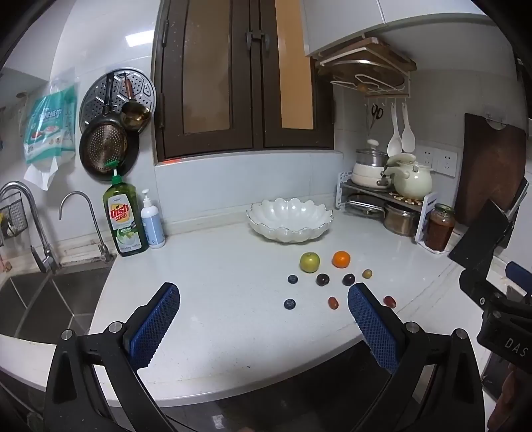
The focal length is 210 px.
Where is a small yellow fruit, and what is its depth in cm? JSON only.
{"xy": [309, 263], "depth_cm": 45.6}
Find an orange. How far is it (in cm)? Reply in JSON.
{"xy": [340, 258], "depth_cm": 47.3}
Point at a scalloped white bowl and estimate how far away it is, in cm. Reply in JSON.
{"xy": [292, 221], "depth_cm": 74.3}
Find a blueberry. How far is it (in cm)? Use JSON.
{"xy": [289, 303], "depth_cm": 36.7}
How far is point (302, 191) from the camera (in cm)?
83.5
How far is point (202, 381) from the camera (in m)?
0.226
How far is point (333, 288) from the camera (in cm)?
41.4
